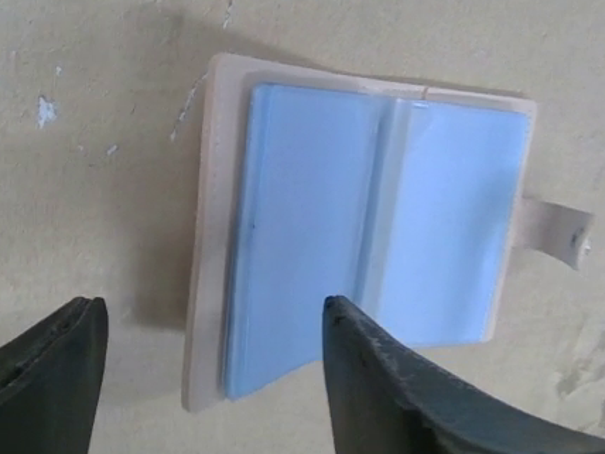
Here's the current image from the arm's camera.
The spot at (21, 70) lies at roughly 165 millimetres from the camera.
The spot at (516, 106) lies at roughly 253 millimetres from the camera.
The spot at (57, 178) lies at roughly 178 millimetres from the camera.
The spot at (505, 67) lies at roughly 247 millimetres from the camera.
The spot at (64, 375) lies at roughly 107 millimetres from the camera.
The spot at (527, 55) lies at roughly 251 millimetres from the camera.
